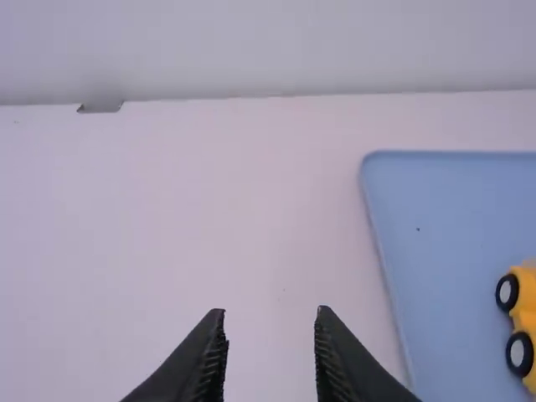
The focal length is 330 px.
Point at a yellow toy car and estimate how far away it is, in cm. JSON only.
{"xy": [516, 286], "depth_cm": 24.3}
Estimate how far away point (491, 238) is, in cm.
31.1
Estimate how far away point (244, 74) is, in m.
0.520
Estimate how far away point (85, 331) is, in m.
0.254
